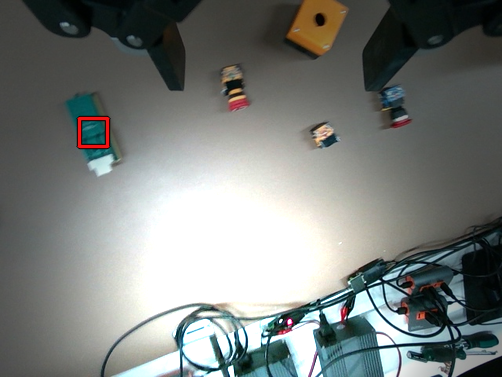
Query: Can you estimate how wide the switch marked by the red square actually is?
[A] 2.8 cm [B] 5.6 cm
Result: [B] 5.6 cm
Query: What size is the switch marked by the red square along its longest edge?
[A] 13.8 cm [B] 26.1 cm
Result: [A] 13.8 cm
